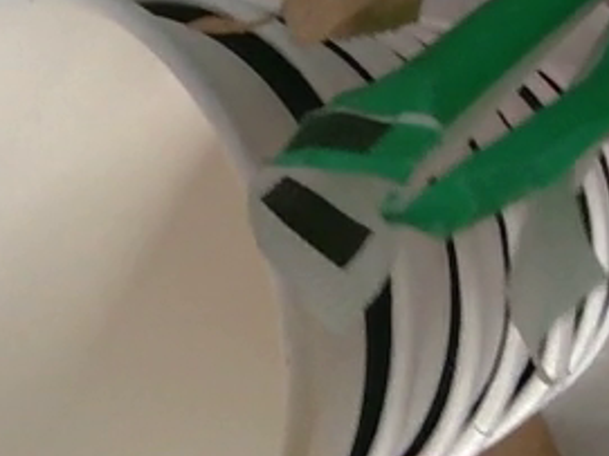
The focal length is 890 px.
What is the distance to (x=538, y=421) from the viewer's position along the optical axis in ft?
0.982

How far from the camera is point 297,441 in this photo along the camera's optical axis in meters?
0.099

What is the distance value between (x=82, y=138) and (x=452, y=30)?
0.080m

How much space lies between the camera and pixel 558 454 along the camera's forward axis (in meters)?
0.301

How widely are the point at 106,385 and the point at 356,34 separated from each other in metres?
0.094

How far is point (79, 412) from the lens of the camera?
151 millimetres

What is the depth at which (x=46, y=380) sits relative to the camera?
15.1 centimetres

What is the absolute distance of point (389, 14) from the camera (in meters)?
0.079

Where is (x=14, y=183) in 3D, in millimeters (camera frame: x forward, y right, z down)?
(145, -48, -8)

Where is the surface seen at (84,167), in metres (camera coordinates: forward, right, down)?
(0.148, -0.037, -0.010)

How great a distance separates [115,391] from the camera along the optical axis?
0.500 ft

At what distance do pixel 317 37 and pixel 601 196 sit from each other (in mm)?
111

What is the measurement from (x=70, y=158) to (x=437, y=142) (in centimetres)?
8.7

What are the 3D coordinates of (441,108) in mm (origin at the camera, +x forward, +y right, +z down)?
(77, 12, -10)

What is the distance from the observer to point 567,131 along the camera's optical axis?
0.221 ft

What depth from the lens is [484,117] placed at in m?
0.083
